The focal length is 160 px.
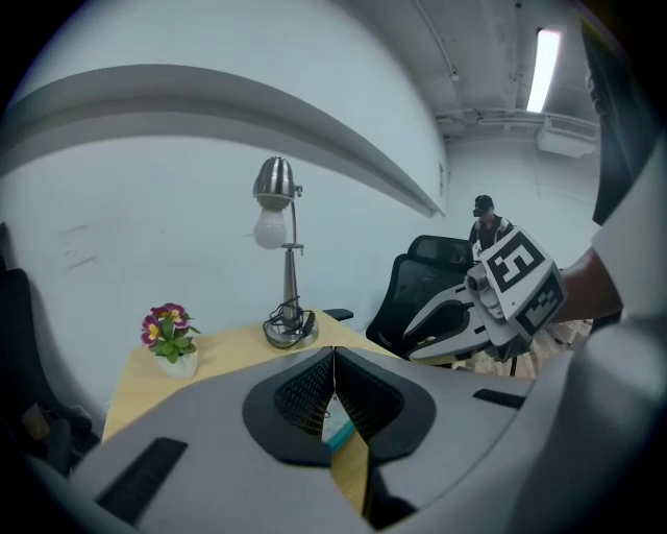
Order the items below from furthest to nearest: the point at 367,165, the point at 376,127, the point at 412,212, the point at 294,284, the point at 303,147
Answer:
the point at 412,212
the point at 367,165
the point at 376,127
the point at 303,147
the point at 294,284

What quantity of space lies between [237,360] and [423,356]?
36.5 cm

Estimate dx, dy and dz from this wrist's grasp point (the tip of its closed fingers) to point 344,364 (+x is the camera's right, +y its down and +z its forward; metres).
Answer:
(0.000, 0.008, -0.019)

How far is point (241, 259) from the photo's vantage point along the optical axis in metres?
0.543

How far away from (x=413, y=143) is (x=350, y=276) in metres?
1.379

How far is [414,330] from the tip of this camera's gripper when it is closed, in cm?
13.7

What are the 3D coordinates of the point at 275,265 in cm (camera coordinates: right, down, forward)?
(-24.3, -1.2, 64.8)

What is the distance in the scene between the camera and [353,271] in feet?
3.435

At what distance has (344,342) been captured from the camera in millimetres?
394

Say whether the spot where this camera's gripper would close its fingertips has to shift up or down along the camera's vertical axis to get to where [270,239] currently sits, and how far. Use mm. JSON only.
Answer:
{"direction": "up", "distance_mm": 93}

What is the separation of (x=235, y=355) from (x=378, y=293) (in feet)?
4.109

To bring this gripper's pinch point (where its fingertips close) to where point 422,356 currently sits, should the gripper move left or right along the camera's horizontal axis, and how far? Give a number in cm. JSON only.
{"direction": "right", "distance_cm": 10.0}

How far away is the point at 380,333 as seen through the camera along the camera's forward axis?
83.0 cm

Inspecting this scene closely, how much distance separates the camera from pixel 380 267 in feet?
4.307

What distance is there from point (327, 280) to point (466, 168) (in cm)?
361.3

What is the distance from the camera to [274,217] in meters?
0.201

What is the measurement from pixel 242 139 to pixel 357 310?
1215 mm

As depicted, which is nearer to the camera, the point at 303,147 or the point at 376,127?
the point at 303,147

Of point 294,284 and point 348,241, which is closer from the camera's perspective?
point 294,284

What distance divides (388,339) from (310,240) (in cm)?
68.0

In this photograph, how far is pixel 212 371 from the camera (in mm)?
244

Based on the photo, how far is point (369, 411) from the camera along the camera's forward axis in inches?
2.51

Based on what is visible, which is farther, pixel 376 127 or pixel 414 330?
pixel 376 127

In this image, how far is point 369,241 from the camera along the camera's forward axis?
1.115m

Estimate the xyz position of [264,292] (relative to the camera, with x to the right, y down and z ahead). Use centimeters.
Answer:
(-29.0, 10.4, 63.1)

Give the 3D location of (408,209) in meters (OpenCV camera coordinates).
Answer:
(0.824, -0.646, 1.558)

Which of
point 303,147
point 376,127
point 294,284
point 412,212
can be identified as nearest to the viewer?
point 294,284
